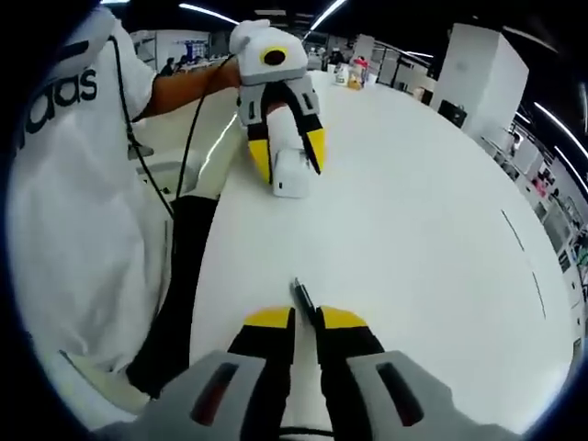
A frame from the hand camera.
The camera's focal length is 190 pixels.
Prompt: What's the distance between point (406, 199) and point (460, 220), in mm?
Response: approx. 108mm

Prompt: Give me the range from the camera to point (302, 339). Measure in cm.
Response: approx. 12.1cm

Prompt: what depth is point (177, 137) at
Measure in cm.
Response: approx. 144.9cm

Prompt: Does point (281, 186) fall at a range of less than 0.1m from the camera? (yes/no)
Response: no

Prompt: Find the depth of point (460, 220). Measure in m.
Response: approx. 0.232m

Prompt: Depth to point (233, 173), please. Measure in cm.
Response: approx. 22.7cm

